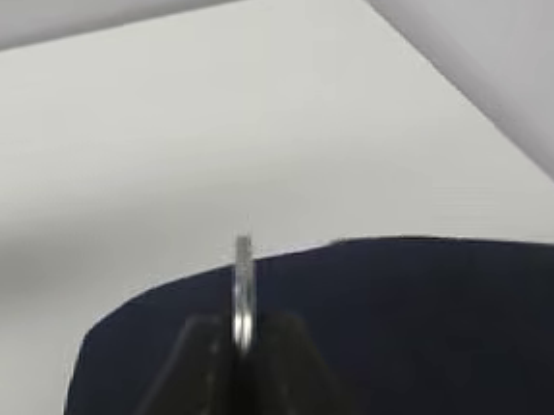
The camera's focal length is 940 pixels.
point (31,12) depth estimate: 71.5 cm
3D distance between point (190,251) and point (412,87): 22.5 cm
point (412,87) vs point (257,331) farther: point (412,87)
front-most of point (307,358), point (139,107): point (307,358)
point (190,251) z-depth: 54.0 cm
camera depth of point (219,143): 62.4 cm
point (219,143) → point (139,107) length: 7.3 cm
